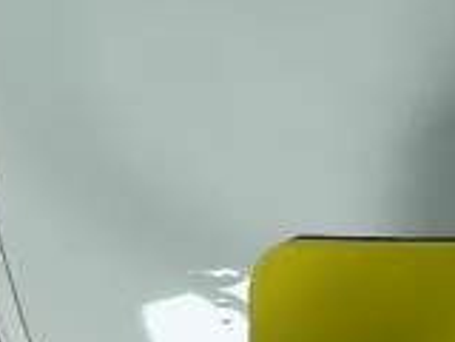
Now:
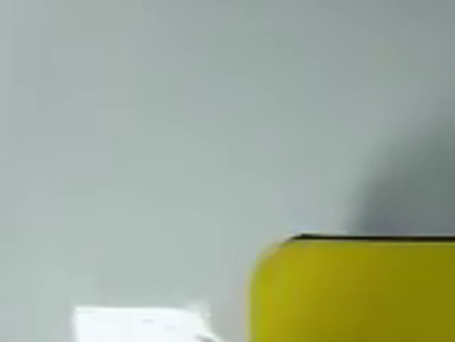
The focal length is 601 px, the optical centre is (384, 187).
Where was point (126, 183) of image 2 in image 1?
out of view
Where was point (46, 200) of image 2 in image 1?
out of view
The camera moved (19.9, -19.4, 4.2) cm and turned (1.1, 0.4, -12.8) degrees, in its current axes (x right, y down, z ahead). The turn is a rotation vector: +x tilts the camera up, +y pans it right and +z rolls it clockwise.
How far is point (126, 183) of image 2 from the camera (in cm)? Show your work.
Match in image 1: out of view, so can't triangulate
Depth by eye ≈ 15.8 cm
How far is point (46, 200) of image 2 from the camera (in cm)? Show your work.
Match in image 1: out of view, so can't triangulate
Depth by eye ≈ 15.9 cm
